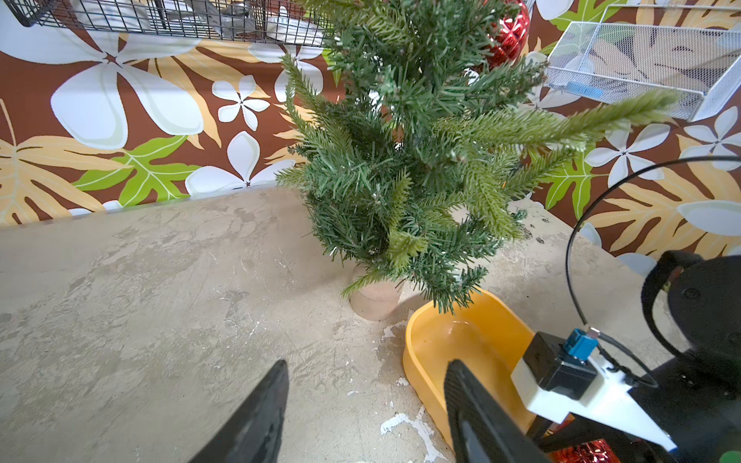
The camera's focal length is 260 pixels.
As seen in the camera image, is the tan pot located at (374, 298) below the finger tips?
No

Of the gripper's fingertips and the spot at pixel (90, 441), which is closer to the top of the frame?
The gripper's fingertips

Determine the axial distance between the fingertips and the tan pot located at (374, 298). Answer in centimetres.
Roughly 21 centimetres

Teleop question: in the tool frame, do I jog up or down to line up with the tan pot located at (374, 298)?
Down

